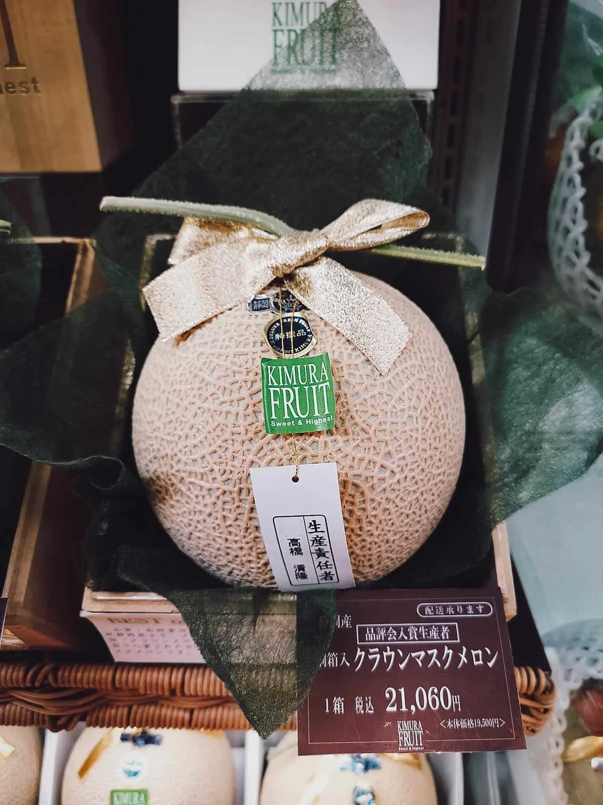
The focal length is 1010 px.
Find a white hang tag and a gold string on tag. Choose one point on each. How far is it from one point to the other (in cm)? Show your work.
White hang tag: at (302, 526), depth ~ 42.5 cm
Gold string on tag: at (293, 314), depth ~ 44.4 cm
Offset across the image ~ 9.1 cm
Depth offset = 44.4 - 42.5 = 1.9 cm
Distance = sqrt(offset across the image**2 + depth offset**2) = sqrt(9.1**2 + 1.9**2) = 9.3 cm
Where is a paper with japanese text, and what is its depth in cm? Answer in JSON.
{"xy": [415, 676], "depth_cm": 43.0}
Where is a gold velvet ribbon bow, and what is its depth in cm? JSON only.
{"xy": [290, 259], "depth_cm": 44.8}
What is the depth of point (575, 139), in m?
0.544
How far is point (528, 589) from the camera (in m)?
0.528
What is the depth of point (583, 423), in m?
0.457
